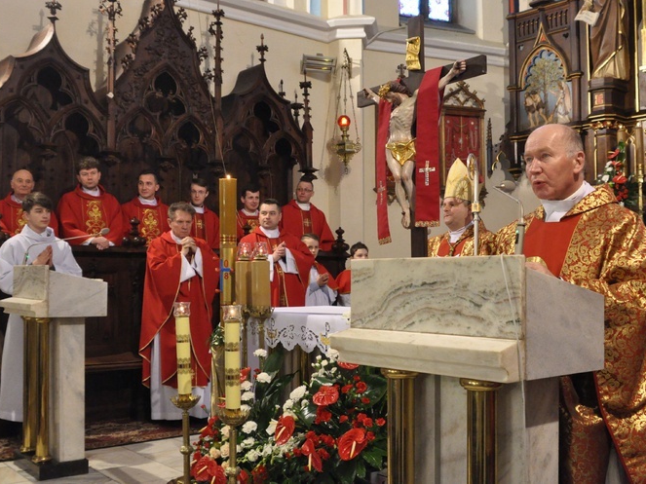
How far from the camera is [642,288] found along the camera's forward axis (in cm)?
254

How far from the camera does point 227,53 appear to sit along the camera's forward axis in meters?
9.51

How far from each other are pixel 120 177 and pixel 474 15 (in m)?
6.73

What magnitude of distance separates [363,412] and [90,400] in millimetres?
3912

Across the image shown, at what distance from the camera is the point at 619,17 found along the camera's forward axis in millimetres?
9841

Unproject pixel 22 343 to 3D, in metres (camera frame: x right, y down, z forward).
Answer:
(-2.13, 0.72, 5.45)

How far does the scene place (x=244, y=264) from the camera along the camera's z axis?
164 inches

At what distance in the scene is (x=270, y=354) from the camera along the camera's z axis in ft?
14.3

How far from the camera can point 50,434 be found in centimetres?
490

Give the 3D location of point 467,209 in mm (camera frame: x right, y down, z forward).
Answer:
(879, -196, 4693)

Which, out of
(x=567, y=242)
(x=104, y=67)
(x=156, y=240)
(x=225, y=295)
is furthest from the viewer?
(x=104, y=67)

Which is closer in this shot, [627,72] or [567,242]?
[567,242]

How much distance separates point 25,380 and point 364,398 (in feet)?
8.65

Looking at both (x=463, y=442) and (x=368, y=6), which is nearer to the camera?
(x=463, y=442)

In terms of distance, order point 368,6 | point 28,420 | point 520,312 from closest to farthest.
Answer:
point 520,312 → point 28,420 → point 368,6

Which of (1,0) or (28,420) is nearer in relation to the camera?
(28,420)

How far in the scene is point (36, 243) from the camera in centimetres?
574

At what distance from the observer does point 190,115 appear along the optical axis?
27.3 ft

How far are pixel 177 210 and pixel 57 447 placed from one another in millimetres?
2625

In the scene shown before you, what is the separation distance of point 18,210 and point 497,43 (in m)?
8.04

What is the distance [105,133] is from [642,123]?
6525 millimetres

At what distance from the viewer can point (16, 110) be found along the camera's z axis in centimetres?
755

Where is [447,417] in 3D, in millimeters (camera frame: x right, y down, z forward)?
(386, 543, 2386)
